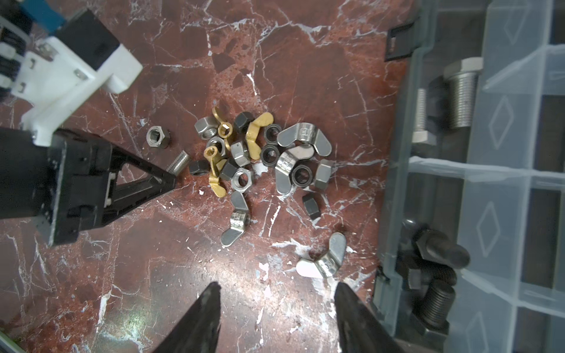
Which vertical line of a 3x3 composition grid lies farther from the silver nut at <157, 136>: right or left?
right
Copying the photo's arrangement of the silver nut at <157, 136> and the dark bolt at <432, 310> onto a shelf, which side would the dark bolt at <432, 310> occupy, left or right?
right
